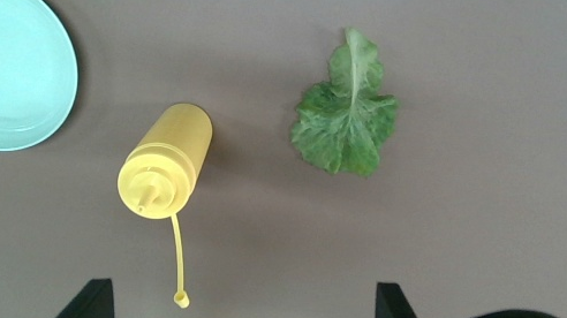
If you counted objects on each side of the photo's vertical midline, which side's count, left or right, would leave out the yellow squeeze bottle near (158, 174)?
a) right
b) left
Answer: a) right
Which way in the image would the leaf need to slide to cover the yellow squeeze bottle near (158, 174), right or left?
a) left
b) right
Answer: a) left
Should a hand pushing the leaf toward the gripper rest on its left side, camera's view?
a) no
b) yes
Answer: a) no
